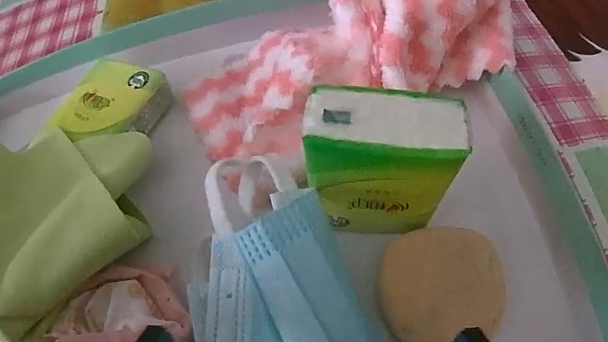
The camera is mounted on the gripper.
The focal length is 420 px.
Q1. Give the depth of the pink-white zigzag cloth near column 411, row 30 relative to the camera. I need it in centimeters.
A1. The camera is 15.5 cm from the pink-white zigzag cloth near column 411, row 30.

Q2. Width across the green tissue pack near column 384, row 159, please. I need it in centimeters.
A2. roughly 4.5 cm

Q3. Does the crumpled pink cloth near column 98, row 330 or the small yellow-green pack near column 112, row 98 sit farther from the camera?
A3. The small yellow-green pack, I'd say.

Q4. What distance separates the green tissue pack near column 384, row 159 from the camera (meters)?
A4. 0.114 m.

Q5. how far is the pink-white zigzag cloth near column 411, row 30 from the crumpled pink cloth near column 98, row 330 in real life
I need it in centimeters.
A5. ~16.6 cm

